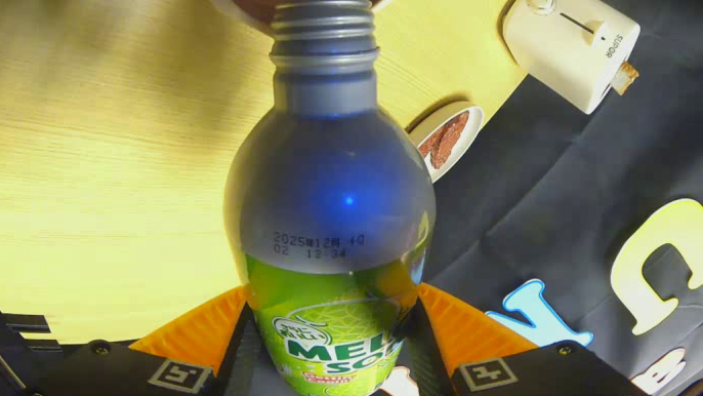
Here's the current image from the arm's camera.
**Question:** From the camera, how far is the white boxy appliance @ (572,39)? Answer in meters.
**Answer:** 0.289 meters

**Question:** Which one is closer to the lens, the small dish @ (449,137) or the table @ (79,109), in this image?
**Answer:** the table

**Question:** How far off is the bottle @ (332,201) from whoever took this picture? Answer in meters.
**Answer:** 0.079 meters

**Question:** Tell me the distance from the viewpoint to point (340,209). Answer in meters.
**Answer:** 0.080 meters

